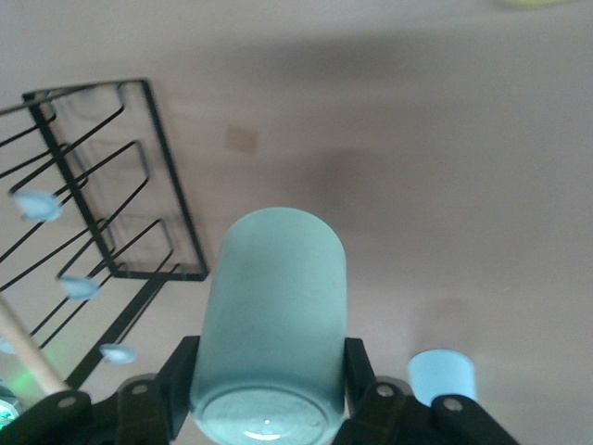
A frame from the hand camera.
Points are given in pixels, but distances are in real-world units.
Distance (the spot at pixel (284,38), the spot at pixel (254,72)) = 3.7 centimeters.
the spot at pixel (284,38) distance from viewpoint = 27.9 centimeters.
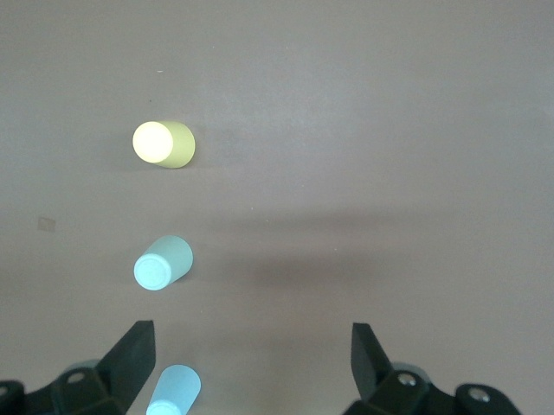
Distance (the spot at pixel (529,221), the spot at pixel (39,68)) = 83.1 centimeters.
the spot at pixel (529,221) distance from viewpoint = 54.5 centimeters.
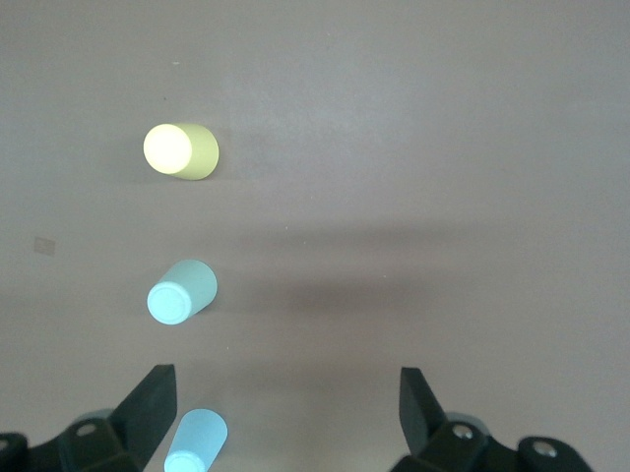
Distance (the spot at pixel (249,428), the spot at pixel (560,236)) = 53.8 centimeters.
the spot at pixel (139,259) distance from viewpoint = 54.7 centimeters.
